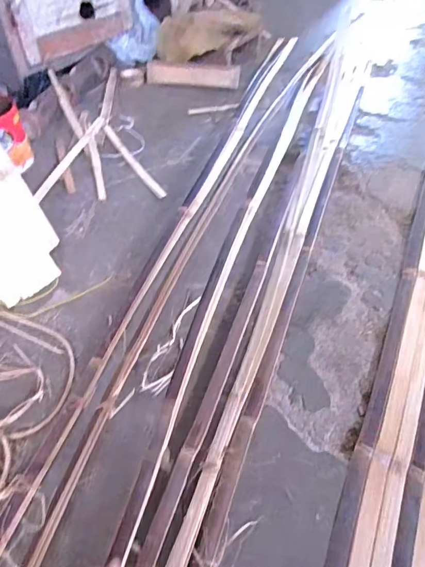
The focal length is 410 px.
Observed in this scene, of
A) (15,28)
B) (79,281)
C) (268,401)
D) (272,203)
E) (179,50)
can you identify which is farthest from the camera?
(179,50)

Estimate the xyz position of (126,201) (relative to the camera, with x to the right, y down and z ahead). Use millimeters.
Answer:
(-214, -203, 1013)

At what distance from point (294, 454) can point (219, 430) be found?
12.1 cm

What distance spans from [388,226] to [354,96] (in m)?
0.625

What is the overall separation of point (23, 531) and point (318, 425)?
0.454 m

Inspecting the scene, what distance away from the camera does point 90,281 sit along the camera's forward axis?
0.863m

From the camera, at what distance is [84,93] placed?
1301 millimetres

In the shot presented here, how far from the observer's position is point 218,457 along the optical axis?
61.2 cm

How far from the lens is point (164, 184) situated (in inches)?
41.74

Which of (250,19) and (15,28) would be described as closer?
(15,28)

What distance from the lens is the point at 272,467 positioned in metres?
0.615

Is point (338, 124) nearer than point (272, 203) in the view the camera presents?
No

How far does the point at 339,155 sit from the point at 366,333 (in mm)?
573

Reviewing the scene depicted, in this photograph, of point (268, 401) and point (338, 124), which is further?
point (338, 124)

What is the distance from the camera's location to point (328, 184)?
1044 millimetres

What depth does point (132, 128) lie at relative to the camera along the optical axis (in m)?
1.205

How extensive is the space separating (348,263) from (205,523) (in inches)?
23.25

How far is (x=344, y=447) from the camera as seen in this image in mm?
645

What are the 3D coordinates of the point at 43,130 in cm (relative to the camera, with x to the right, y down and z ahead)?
(-48.1, -43.4, 116.3)

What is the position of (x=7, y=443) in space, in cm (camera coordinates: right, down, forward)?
(-31.4, 24.5, 62.4)

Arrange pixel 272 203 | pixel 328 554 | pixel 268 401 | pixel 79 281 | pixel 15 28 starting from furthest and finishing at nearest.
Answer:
pixel 15 28
pixel 272 203
pixel 79 281
pixel 268 401
pixel 328 554

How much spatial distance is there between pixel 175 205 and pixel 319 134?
45.0 cm

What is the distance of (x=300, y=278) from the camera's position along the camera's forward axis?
84.2cm
